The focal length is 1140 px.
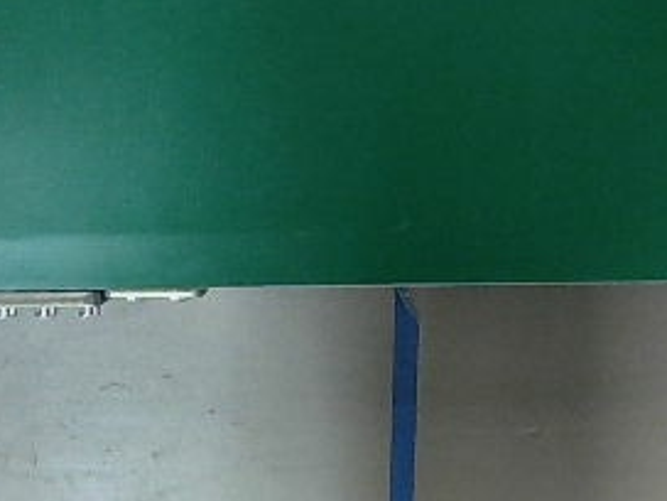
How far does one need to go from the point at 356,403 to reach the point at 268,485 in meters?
0.050

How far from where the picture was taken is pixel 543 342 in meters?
0.457

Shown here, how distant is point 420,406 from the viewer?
45.8cm

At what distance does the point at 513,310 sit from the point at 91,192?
17.5cm

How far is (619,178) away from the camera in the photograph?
382mm

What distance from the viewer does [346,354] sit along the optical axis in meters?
0.456

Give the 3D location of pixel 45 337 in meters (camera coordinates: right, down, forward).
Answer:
(-0.116, 0.035, 0.453)

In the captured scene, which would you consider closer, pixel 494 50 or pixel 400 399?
pixel 494 50

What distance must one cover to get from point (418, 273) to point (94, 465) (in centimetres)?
16.7

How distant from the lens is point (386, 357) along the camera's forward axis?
456mm

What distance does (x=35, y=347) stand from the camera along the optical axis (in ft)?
1.485

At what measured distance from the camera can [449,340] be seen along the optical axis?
456 millimetres

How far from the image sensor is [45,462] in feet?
1.499

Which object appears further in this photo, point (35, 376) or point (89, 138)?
point (35, 376)

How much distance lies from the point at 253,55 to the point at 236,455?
168 millimetres

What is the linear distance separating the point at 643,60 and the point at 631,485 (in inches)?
7.03

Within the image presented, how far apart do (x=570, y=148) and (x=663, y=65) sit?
0.130 feet

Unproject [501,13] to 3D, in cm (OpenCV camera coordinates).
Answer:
(5.4, -7.6, 37.9)

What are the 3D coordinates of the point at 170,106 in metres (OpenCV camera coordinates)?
(-0.054, -0.047, 0.378)

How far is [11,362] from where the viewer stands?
1.486 feet

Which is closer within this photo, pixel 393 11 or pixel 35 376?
pixel 393 11
